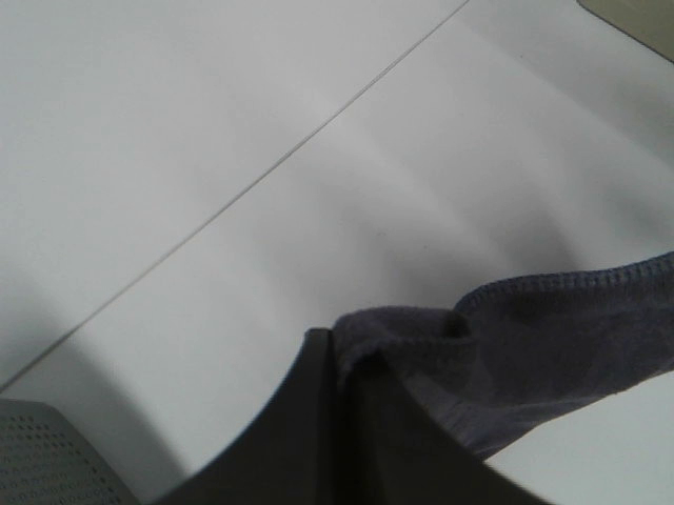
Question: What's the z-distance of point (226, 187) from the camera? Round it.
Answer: 53 centimetres

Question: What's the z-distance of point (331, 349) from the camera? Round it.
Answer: 10 centimetres

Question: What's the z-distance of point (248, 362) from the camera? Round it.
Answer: 46 centimetres

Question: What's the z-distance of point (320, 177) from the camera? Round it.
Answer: 51 centimetres

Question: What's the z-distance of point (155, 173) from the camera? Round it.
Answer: 55 centimetres

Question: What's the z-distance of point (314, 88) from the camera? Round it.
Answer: 55 centimetres

